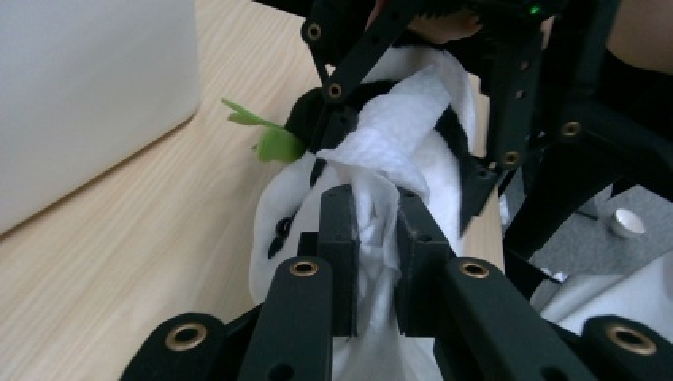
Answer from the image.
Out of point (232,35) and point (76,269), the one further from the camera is point (232,35).
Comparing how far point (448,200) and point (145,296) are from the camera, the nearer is point (448,200).
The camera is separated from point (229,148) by 0.310 m.
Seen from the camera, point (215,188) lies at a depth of 0.281 m.
